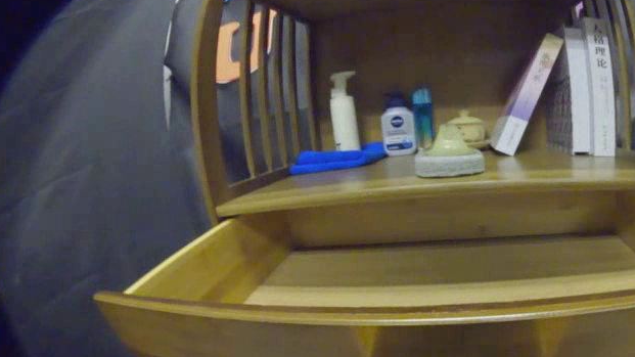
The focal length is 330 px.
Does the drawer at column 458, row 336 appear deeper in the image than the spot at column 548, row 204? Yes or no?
no
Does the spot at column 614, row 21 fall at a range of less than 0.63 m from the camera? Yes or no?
yes
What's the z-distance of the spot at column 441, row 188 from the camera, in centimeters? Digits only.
28.8
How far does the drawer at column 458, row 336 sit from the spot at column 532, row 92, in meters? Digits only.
0.445
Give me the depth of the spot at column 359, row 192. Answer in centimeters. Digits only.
32.4
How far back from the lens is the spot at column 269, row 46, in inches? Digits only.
22.8
